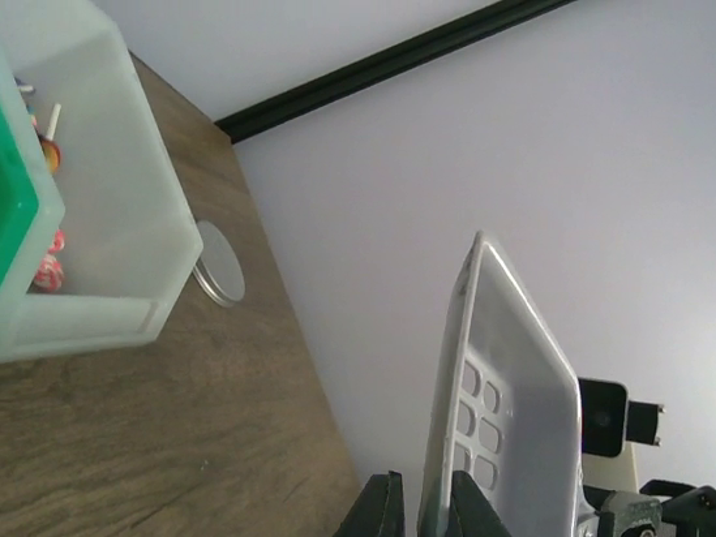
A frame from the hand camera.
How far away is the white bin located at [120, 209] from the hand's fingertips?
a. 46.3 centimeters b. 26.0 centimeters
b
